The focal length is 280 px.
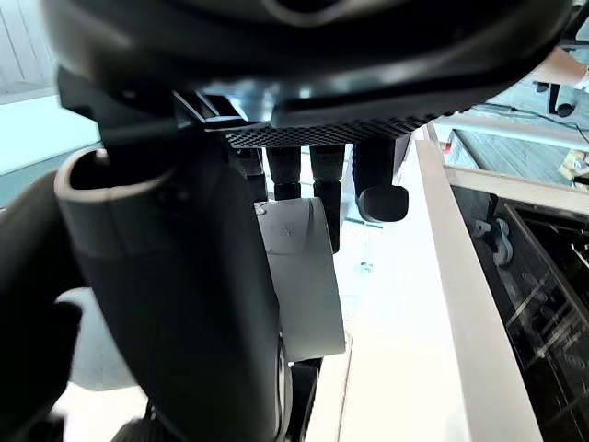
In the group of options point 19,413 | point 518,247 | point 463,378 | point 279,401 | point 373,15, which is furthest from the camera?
point 518,247

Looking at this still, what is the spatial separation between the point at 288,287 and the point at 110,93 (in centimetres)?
8.4

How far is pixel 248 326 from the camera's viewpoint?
60mm

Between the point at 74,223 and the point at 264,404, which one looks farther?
the point at 264,404

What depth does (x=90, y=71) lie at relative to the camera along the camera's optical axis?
42 mm

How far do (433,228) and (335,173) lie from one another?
23.9cm

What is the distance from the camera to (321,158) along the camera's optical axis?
0.138m

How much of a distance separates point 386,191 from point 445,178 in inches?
15.27

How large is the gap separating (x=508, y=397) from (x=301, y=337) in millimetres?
155

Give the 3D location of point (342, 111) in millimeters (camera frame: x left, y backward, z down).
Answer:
(-8, -53, -22)

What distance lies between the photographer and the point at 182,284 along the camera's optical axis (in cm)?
4.8

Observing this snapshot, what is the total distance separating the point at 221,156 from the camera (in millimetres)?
52

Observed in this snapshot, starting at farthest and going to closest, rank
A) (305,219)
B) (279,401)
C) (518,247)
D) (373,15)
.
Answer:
(518,247) → (305,219) → (279,401) → (373,15)

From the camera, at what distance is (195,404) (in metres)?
0.060

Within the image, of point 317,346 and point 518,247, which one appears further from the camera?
point 518,247

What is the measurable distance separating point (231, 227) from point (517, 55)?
0.056 metres

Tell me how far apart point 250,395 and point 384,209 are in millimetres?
99

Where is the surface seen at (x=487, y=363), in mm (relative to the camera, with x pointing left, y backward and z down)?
(-129, -191, 95)

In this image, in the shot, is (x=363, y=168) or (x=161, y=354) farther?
(x=363, y=168)

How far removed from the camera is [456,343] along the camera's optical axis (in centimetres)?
20.8

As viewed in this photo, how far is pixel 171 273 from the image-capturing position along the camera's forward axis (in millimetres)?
47

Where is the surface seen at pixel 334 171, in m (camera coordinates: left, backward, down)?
(-0.019, -0.150, -0.029)

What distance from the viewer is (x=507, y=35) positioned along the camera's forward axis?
4.1cm
